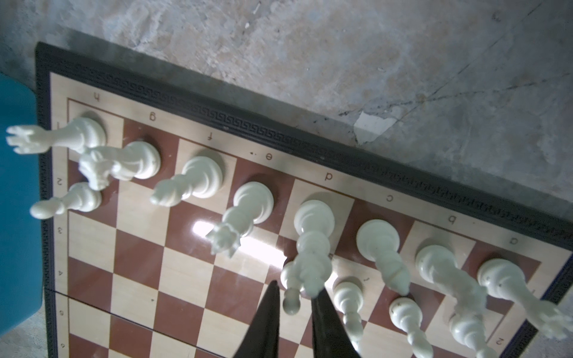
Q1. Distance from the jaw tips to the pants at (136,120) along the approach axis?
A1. I can't find the pants in this picture.

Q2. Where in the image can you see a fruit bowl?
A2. I can't answer that: there isn't a fruit bowl in the photo.

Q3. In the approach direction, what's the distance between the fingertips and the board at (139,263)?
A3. Estimated 2.7 centimeters.

